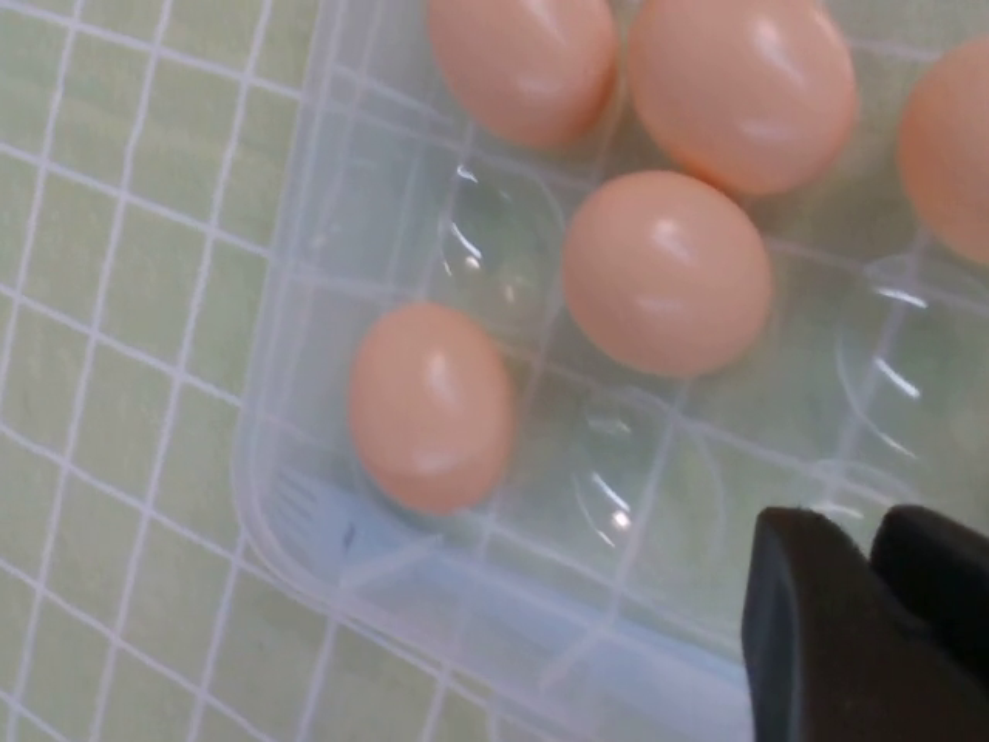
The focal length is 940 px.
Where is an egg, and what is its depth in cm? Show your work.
Location: (430, 404)
Edge pixels: (431, 303), (431, 512)
Span in pixels = 512 - 303 = 209 px
Physical span ≈ 5.2 cm
Distance = focal length * physical span / span in pixels = 940 * 5.2 / 209 = 23.4 cm
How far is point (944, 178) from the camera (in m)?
0.174
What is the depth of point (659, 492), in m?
0.240
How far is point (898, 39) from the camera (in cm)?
21.1
